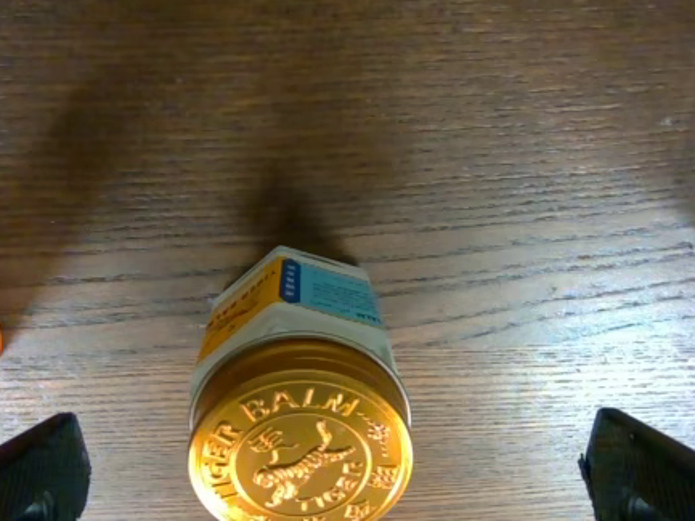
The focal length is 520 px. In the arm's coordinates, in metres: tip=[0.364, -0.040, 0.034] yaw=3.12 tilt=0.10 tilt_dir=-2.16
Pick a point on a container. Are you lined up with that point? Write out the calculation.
Container: pixel (299, 460)
Spot straight below the gripper: (336, 439)
Error right in the picture ≈ -0.006 m
Error up in the picture ≈ 0.003 m
Picture right, in the arm's axes = (cos(yaw), sin(yaw)) = (cos(3.12), sin(3.12)) = (-1.000, 0.022)
Picture up, in the arm's axes = (-sin(yaw), cos(yaw)) = (-0.022, -1.000)
Move = error right × picture right + error up × picture up = -0.006 × (-1.000, 0.022) + 0.003 × (-0.022, -1.000) = (0.006, -0.003) m
Goal = tip + move = (0.364, -0.040) + (0.006, -0.003) = (0.370, -0.043) m
Length of the move = √(0.006² + (-0.003)²) = 0.007 m
Lined up (within 0.02 m)? 0.007 < 0.02, so yes
